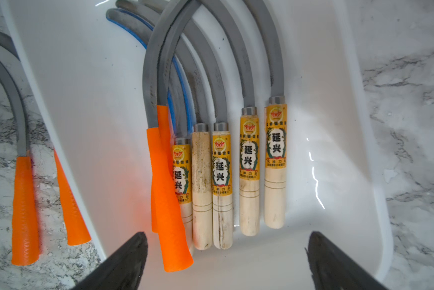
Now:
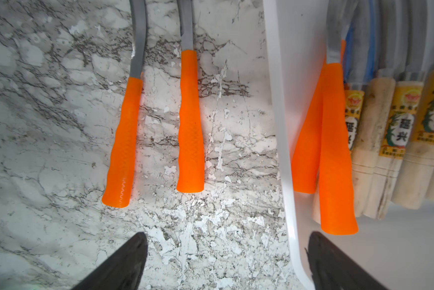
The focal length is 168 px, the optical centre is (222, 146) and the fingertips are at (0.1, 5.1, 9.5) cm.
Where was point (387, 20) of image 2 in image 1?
[194, 84]
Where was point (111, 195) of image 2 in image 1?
[17, 255]
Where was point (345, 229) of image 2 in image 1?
[180, 265]
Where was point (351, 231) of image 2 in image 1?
[186, 265]
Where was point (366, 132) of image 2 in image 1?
[193, 176]
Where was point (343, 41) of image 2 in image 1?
[162, 107]
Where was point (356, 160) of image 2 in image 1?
[193, 201]
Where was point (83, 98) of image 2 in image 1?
out of view
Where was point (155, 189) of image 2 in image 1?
[59, 242]
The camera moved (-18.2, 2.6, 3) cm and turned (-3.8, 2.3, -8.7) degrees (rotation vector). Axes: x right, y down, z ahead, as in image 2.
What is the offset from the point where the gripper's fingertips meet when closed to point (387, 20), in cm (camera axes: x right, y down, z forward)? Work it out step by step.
In image 1: (194, 84)
Lens distortion: small
Without the rotation = (194, 84) rotated by (3.8, -2.3, 8.7) degrees = (197, 66)
Parallax in x = 197 - 387 = -190 px
Pixels from centre = 197 - 222 = -25 px
Depth = (focal length * move right - pixels from centre * move ahead) / parallax = (168 * (-18.2) - (-25) * 3) / (-190) = (-3057.6 - (-75)) / (-190) = -2982.6 / (-190) = 15.7 cm
Right of the camera ≈ 15.5 cm
Down from the camera ≈ -11.0 cm
From the fingertips = (right, down, depth) - fingertips = (15.5, -11.0, 15.7) - (0.1, 5.1, 9.5) = (15.4, -16.1, 6.2) cm
Between the fingers? no
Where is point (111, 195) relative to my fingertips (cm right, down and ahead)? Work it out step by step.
In image 1: (17, 255)
Lens distortion: small
Without the rotation = (17, 255) rotated by (3.8, -2.3, 8.7) degrees = (-7, 212)
Parallax in x = -7 - 111 = -118 px
Pixels from centre = -7 - 222 = -229 px
Depth = (focal length * move right - pixels from centre * move ahead) / parallax = (168 * (-18.2) - (-229) * 3) / (-118) = (-3057.6 - (-687)) / (-118) = -2370.6 / (-118) = 20.1 cm
Right of the camera ≈ -13.4 cm
Down from the camera ≈ 5.4 cm
From the fingertips = (right, down, depth) - fingertips = (-13.4, 5.4, 20.1) - (0.1, 5.1, 9.5) = (-13.5, 0.3, 10.6) cm
Between the fingers? no
